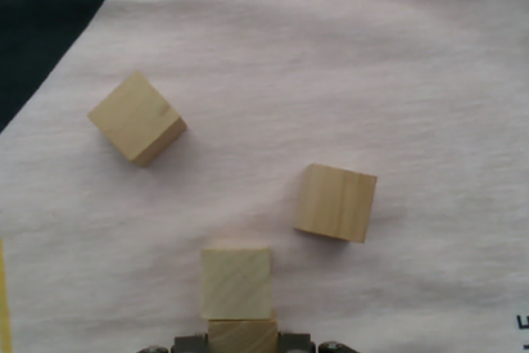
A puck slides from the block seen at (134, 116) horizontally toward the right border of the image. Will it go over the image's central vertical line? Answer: Yes
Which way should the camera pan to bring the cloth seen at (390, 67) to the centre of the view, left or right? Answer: Right
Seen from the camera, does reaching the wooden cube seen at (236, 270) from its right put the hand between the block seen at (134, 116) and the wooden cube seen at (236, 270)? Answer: No
